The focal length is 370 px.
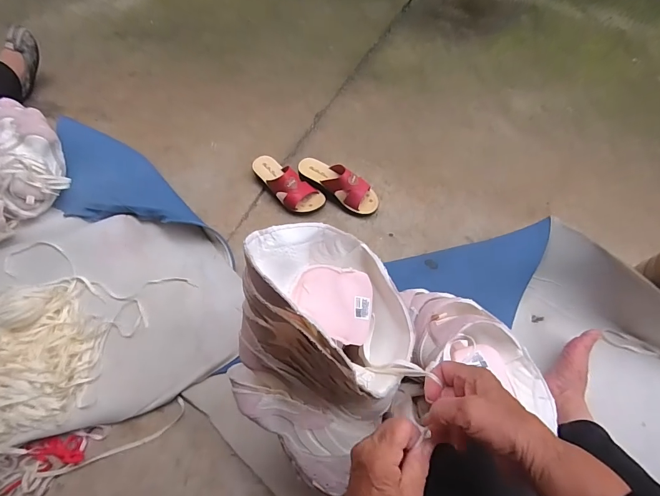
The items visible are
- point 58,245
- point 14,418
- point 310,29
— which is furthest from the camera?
point 310,29

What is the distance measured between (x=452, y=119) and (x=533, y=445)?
0.957m

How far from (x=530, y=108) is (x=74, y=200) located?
1.272 metres

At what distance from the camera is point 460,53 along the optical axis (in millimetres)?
1177

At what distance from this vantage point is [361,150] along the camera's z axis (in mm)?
1029

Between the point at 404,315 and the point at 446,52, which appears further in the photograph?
the point at 446,52

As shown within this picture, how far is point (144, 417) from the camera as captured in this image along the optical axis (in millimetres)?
733

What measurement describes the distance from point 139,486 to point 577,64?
65.75 inches

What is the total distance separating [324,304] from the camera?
15.61 inches

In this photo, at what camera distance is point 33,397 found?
0.712 m

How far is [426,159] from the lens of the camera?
98.8cm

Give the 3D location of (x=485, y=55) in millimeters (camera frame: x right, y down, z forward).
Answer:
(496, -614, 1175)

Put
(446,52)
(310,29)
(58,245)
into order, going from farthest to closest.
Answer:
(310,29), (446,52), (58,245)

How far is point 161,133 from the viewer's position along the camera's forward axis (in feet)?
3.641

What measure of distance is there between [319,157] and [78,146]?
24.37 inches

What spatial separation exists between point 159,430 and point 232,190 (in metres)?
0.568

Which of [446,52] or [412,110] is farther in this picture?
[446,52]

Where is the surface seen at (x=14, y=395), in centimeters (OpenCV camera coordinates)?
(-60.4, 28.2, 70.4)

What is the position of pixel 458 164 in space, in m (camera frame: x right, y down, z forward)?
(0.345, -0.224, 0.992)

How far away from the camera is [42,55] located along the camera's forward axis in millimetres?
1188

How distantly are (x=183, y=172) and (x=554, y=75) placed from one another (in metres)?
1.177

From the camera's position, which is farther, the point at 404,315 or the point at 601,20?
the point at 601,20

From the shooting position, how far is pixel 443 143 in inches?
40.01
